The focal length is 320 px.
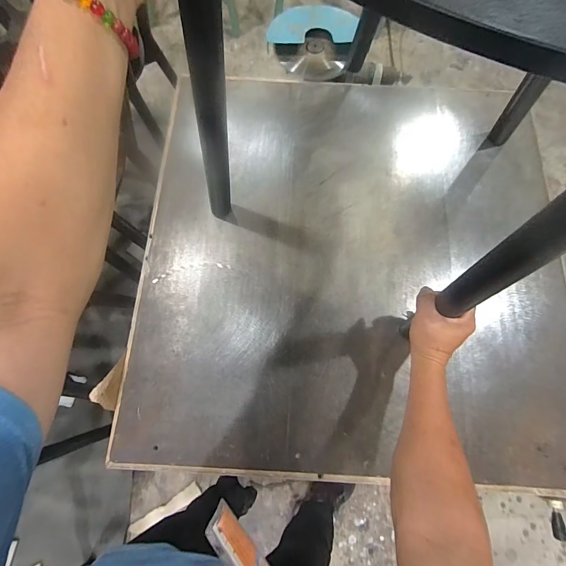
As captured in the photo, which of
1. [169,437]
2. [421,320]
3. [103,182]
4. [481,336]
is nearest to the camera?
[103,182]

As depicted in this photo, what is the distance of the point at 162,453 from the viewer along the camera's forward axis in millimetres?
517

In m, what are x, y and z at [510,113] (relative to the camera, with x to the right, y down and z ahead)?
(0.430, -0.322, 0.607)

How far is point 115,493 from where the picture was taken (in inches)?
42.71

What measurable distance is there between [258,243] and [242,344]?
0.194 metres

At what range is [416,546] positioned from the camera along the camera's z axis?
1.036 ft

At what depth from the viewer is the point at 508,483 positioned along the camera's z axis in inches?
20.30

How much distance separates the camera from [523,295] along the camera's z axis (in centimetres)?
60.7

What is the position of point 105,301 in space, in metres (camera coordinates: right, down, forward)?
(-0.679, 0.071, 1.220)

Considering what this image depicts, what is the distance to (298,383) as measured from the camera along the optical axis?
55.1 centimetres

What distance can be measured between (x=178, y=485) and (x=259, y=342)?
87.5 centimetres

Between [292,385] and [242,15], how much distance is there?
80.28 inches

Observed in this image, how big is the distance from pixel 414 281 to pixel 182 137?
20.88 inches

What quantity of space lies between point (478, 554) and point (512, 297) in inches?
17.57

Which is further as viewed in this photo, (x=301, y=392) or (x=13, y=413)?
(x=301, y=392)

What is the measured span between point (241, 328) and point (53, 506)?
1018mm

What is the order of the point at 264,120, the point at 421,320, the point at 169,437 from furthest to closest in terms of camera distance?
the point at 264,120 > the point at 169,437 > the point at 421,320

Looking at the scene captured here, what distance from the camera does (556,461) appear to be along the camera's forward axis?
52.1 centimetres

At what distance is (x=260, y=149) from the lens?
0.683 metres

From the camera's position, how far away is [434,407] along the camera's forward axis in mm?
414

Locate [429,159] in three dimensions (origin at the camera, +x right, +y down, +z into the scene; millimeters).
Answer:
(306, -261, 673)

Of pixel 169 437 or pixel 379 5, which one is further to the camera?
pixel 169 437

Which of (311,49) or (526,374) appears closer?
(526,374)
